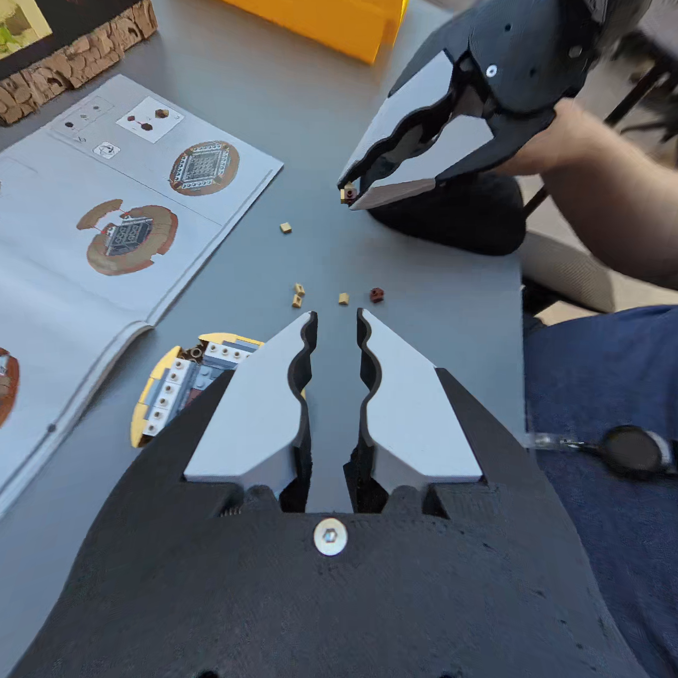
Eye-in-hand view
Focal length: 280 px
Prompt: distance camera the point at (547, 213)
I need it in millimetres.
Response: 1455 millimetres.

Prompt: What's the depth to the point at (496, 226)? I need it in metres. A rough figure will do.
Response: 0.29 metres.

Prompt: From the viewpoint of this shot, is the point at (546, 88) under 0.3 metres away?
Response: Yes.

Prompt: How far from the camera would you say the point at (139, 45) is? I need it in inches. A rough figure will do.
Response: 11 inches.

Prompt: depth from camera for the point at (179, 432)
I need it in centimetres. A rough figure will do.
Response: 7 centimetres.

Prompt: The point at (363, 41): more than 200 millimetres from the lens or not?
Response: Yes.

